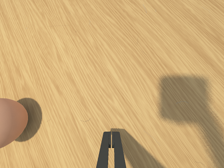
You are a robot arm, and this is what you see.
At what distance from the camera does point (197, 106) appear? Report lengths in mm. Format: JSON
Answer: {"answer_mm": 110}
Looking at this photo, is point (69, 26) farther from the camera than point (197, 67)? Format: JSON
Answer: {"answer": true}
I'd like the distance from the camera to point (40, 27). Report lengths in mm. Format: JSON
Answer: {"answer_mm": 169}
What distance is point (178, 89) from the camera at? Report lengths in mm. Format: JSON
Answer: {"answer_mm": 116}
